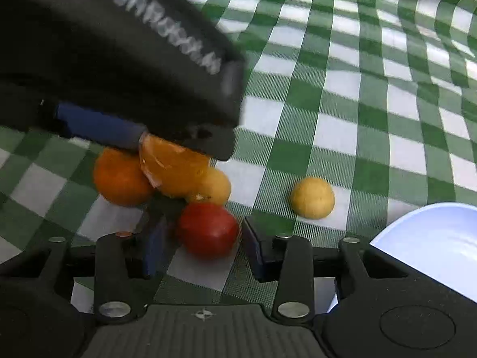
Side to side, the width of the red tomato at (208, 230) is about 1.3 inches.
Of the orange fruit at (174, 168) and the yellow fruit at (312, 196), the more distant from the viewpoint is the yellow fruit.
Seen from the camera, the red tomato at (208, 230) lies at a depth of 5.9 inches.
